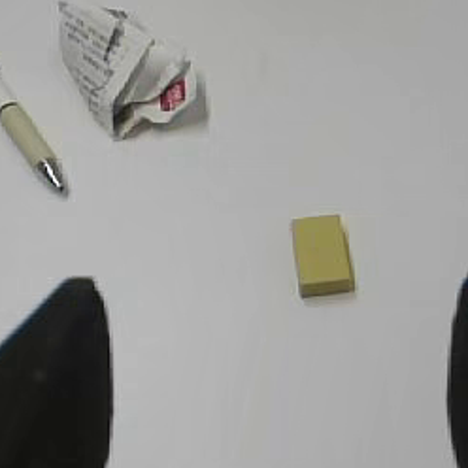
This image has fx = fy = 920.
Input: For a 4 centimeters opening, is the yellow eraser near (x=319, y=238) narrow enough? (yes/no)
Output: yes
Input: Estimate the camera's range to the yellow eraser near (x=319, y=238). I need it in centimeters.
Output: 38.0 centimeters
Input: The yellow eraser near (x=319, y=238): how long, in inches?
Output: 1.3 inches
